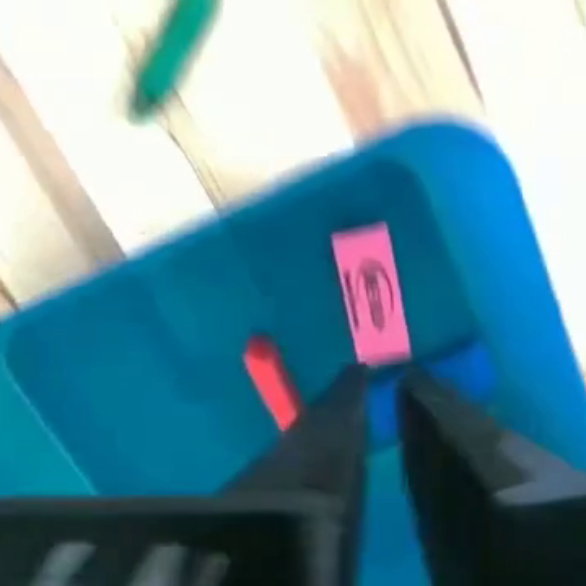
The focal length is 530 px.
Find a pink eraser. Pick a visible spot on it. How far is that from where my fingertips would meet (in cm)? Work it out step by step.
Where the fingertips would meet: pixel (389, 383), depth ≈ 10.9 cm
Pink eraser: pixel (365, 261), depth ≈ 18.2 cm
Forward = object depth - fingertip depth = 18.2 - 10.9 = 7.3 cm
Right of the fingertips ≈ -0.1 cm
Down from the fingertips ≈ -3.0 cm
Straight-line distance = √(forward² + right² + down²) = √(7.3² + (-0.1)² + (-3.0)²) = 7.9 cm
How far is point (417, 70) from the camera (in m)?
0.167
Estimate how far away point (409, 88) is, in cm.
16.9
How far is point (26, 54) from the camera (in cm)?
16.5
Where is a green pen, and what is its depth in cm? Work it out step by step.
Position in the image: (173, 48)
Edge pixels: (150, 43), (186, 64)
Apparent span = √((186 - 150)² + (64 - 43)²) = 42 px
Real span ≈ 1.3 cm
Distance = focal length · real span / apparent span = 530 · 1.3 / 42 = 16.4 cm
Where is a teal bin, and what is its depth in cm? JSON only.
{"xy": [90, 399], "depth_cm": 20.1}
